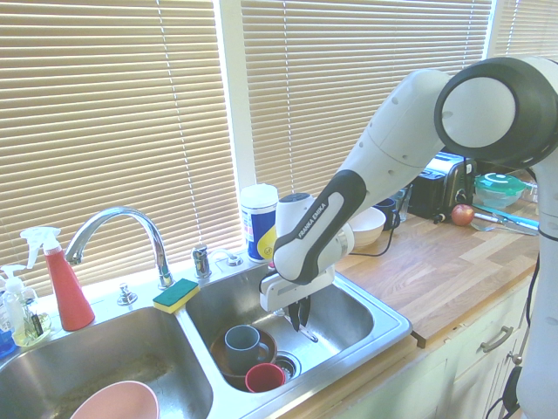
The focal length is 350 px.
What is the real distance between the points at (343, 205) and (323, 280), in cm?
35.8
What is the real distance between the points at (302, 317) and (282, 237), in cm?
31.3
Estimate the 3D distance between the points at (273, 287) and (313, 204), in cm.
26.7
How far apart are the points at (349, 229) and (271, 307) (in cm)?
25.0
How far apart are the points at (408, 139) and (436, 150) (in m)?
0.051
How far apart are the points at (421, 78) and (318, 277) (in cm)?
51.1
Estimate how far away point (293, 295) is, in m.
0.797
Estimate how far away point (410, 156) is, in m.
0.487
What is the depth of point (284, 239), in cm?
62.3
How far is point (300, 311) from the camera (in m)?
0.836
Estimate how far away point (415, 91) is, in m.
0.450
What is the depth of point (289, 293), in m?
0.789
